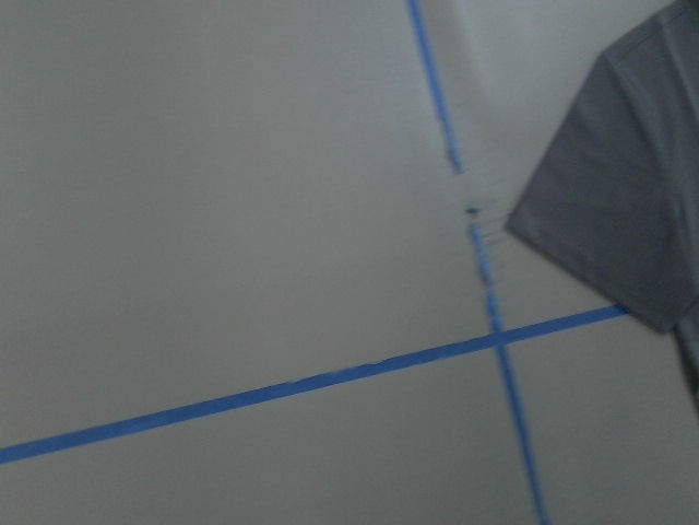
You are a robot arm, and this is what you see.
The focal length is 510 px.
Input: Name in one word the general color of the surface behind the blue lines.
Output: gray
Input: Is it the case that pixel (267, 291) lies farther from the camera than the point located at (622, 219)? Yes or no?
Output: no
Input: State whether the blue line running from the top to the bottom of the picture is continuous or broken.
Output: broken, with gaps
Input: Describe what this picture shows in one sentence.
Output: A dark gray piece of cloth lies at the right side of a plain, pale gray surface marked with two crossing blue lines.
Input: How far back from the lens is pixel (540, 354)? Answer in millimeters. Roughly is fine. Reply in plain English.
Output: It's 420 mm away.
